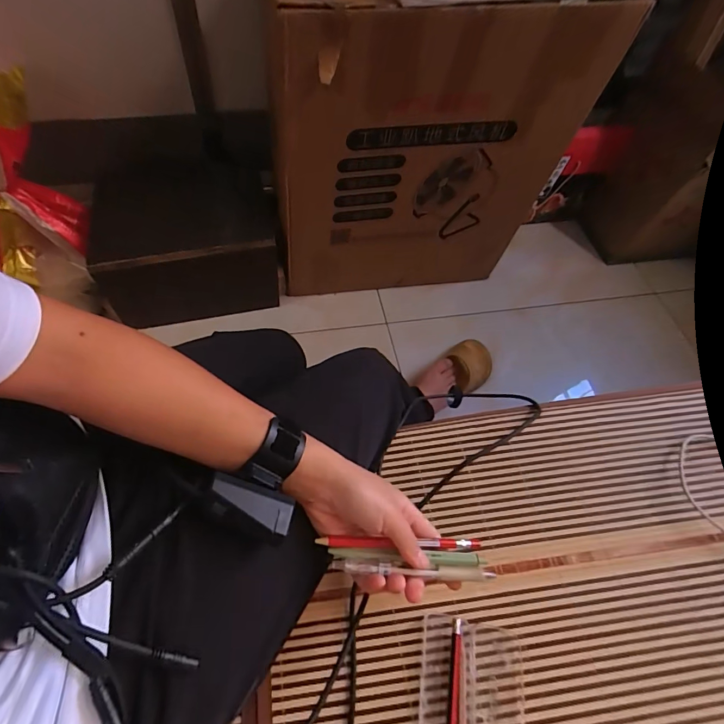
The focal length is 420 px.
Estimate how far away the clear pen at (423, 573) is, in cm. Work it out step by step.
Opposite edges: (338, 567), (495, 574)
True span across the view ~ 13.6 cm
Apparent span = sqrt((495 - 338)**2 + (574 - 567)**2) = 157 px
Distance = focal length * true span / apparent span = 420 * 13.6 / 157 = 36.4 cm
